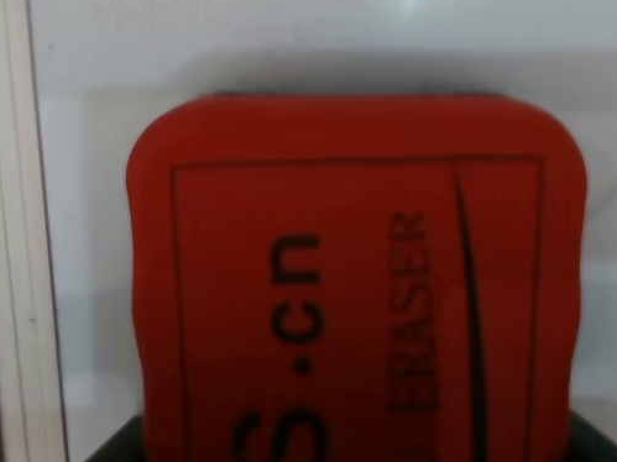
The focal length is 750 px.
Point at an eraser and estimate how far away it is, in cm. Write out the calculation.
Position in the image: (357, 324)
Edge pixels: (134, 320), (579, 320)
Apparent span = 579 - 134 = 445 px
Real span ≈ 5.2 cm
Depth = focal length * real span / apparent span = 750 * 5.2 / 445 = 8.8 cm
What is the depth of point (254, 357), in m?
0.09
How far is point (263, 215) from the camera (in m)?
0.09
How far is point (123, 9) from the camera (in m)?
0.10
